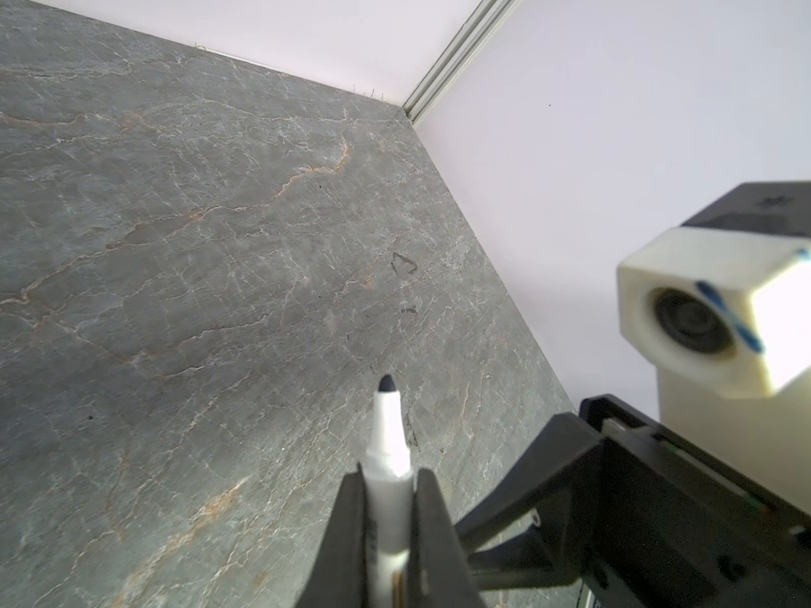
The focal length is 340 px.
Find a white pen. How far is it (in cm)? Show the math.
Position in the image: (386, 465)
Opposite edges: (366, 492), (412, 490)
Apparent size = √((412 − 366)² + (492 − 490)²) = 46 px
True size ≈ 1.1 cm
Depth = focal length × true size ÷ apparent size = 340 × 1.1 ÷ 46 = 8.1 cm
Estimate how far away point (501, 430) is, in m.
0.423
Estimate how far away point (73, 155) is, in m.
0.252
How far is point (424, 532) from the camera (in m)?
0.067
